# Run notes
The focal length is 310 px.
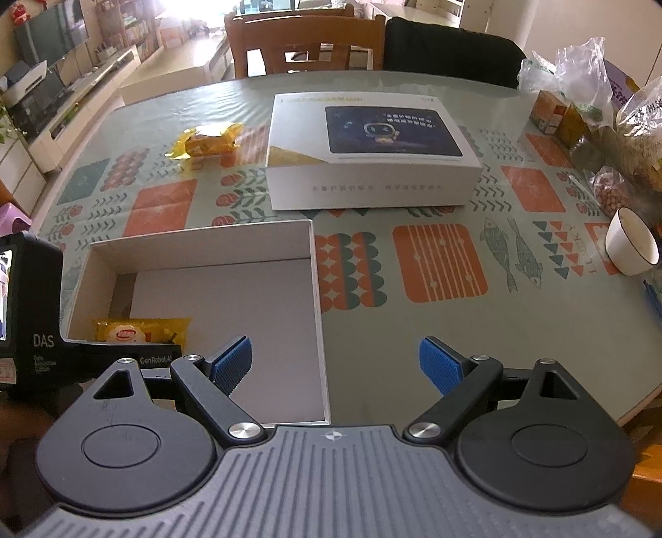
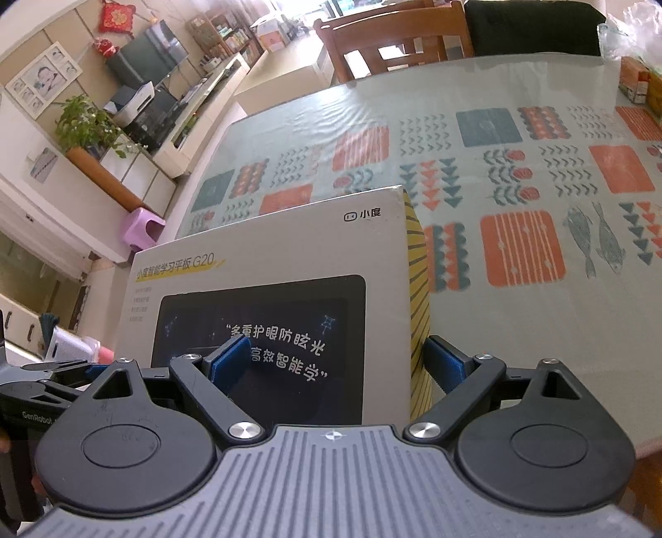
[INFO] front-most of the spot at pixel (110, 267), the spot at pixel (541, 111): The spot at pixel (541, 111)
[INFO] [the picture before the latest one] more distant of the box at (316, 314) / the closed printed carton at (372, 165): The closed printed carton
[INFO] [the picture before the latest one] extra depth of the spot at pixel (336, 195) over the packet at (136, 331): 124 mm
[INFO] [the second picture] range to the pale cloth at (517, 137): 397 mm
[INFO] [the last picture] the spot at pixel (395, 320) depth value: 116 mm
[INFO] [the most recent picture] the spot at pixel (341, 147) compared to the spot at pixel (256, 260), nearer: The spot at pixel (256, 260)
